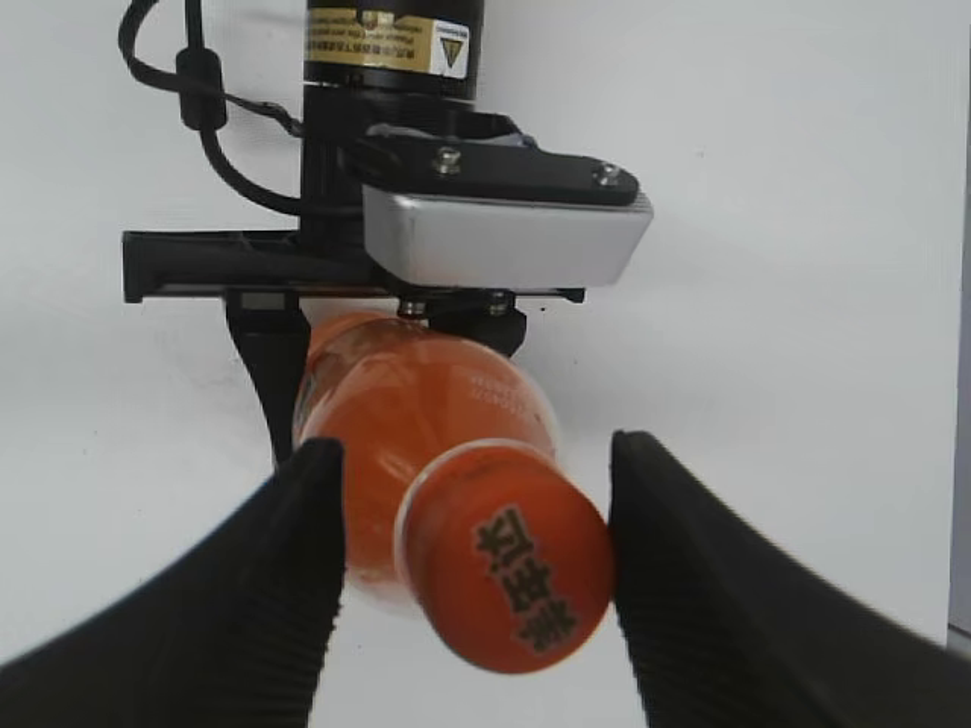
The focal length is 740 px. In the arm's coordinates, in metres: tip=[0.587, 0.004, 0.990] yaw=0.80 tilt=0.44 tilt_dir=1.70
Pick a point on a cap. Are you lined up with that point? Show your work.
Cap: at (519, 574)
Going straight down, the gripper lands at: (483, 496)
Offset right in the image ≈ -0.001 m
Offset up in the image ≈ -0.006 m
Image right, in the arm's axes = (cos(yaw), sin(yaw)) = (cos(0.80), sin(0.80)) = (0.697, 0.717)
Image up, in the arm's axes = (-sin(yaw), cos(yaw)) = (-0.717, 0.697)
Move = offset right · image right + offset up · image up = -0.001 · (0.697, 0.717) + (-0.006) · (-0.717, 0.697) = (0.004, -0.005) m
New position = tip + move = (0.587, 0.004) + (0.004, -0.005) = (0.591, -0.001) m
Distance to move = √(0.004² + (-0.005)²) = 0.006 m
Lined up (within 0.02 m)? 0.006 < 0.02, so yes
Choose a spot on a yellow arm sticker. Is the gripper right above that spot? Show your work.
Yellow arm sticker: at (390, 34)
Going straight down, the gripper lands at: (483, 496)
Offset right in the image ≈ 0.004 m
Offset up in the image ≈ 0.105 m
Image right, in the arm's axes = (cos(yaw), sin(yaw)) = (cos(0.80), sin(0.80)) = (0.697, 0.717)
Image up, in the arm's axes = (-sin(yaw), cos(yaw)) = (-0.717, 0.697)
Move = offset right · image right + offset up · image up = 0.004 · (0.697, 0.717) + 0.105 · (-0.717, 0.697) = (-0.072, 0.076) m
New position = tip + move = (0.587, 0.004) + (-0.072, 0.076) = (0.515, 0.080) m
Distance to move = √((-0.072)² + 0.076²) = 0.105 m
Lined up (within 0.02 m)? 0.105 ≥ 0.02, so no
